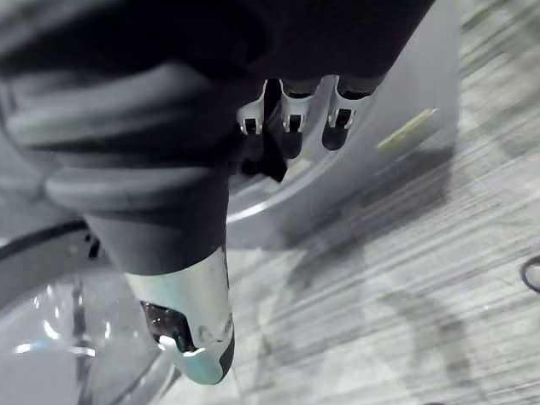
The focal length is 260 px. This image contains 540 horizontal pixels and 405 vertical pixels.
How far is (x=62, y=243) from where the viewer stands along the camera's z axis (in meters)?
0.284

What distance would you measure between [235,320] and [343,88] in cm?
75.2

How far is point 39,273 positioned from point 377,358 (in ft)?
1.909

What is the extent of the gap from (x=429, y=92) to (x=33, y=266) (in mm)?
550

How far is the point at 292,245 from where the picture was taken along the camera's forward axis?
2.158 ft

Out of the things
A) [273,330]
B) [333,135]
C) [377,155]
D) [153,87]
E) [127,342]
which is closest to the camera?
[153,87]

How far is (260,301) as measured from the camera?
2.271 ft

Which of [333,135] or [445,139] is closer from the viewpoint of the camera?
[333,135]

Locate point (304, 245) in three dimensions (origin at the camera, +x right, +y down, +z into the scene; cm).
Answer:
(8.6, 10.7, 63.8)

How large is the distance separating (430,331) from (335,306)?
0.180 metres

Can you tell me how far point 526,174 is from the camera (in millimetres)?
432

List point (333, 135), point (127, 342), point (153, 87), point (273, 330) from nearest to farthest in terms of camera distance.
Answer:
point (153, 87), point (333, 135), point (127, 342), point (273, 330)

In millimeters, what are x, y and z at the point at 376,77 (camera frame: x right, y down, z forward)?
(29, -35, 73)

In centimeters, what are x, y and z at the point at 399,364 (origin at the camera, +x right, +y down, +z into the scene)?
(25.1, 31.5, 49.3)

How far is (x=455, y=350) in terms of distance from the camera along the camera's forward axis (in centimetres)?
45.1

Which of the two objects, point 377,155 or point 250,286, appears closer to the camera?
point 377,155

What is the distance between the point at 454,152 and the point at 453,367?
38.8 centimetres

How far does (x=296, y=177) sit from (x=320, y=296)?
1.047 feet

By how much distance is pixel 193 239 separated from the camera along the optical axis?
0.055 m

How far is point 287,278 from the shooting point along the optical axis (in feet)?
2.144

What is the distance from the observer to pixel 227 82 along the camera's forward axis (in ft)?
0.145

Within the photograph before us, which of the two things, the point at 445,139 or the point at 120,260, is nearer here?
the point at 120,260

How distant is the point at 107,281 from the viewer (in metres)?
0.336
